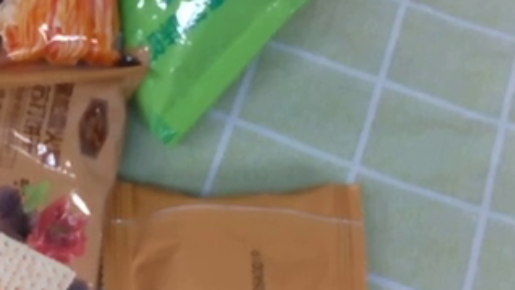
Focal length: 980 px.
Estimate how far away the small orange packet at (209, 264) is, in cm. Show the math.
Actual span: about 8.5 cm
Edges: (102, 262), (366, 267)
Span in the image = sqrt((366 - 102)^2 + (267 - 262)^2) = 264 px
Distance = focal length * actual span / span in the image = 980 * 8.5 / 264 = 31.6 cm
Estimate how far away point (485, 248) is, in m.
0.34
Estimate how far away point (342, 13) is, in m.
0.38
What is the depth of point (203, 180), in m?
0.34
